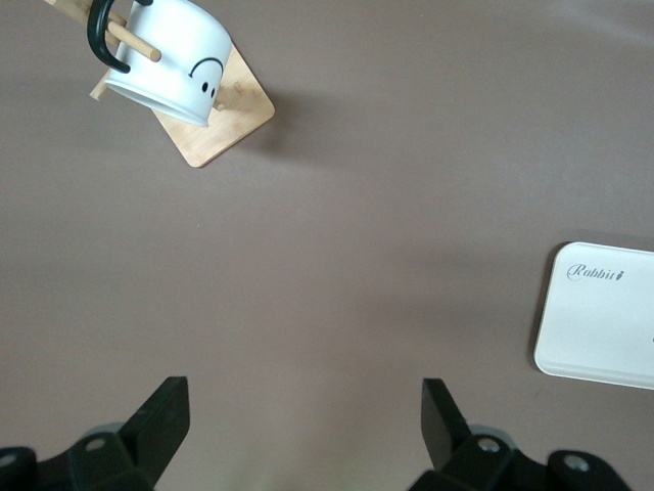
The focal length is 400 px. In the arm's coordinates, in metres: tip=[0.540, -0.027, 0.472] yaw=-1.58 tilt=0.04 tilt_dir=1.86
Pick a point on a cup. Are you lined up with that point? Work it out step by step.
Cup: at (169, 61)
Spot straight below the gripper: (334, 259)
Error right in the image ~ -0.128 m
Error up in the image ~ 0.204 m
Image right, in the arm's axes = (cos(yaw), sin(yaw)) = (cos(-1.58), sin(-1.58)) = (-0.009, -1.000)
Image up, in the arm's axes = (-sin(yaw), cos(yaw)) = (1.000, -0.009)
Move = error right * image right + error up * image up = -0.128 * (-0.009, -1.000) + 0.204 * (1.000, -0.009) = (0.205, 0.126) m
Goal = tip + move = (0.540, -0.027) + (0.205, 0.126) = (0.745, 0.099) m
Distance to move = sqrt(0.205**2 + 0.126**2) = 0.241 m
Lined up (within 0.02 m)? 0.241 >= 0.02, so no
